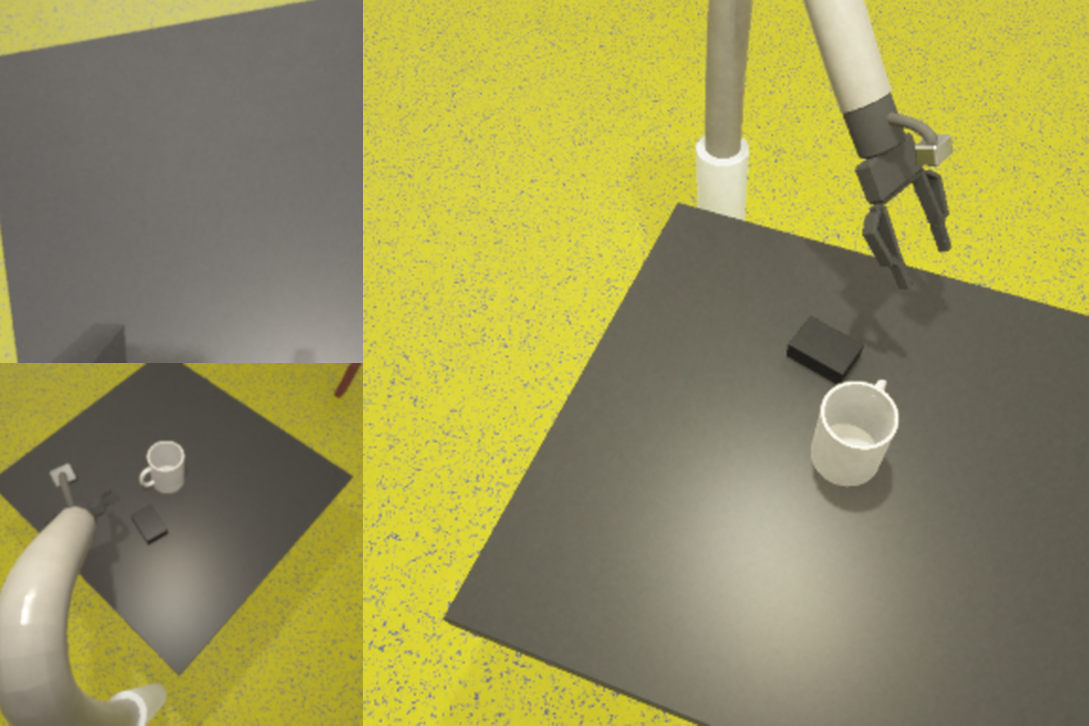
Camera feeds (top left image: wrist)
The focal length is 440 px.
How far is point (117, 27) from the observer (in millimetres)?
1493

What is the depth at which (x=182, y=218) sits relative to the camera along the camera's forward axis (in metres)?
0.33

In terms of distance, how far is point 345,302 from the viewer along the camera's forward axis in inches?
11.01

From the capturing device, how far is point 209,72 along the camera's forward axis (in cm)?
41.5

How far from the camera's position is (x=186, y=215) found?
33.3 cm

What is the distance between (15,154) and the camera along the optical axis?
1.248 ft

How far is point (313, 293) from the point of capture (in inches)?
11.28

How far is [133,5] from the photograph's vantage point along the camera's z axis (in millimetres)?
1549

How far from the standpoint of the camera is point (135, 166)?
1.191ft
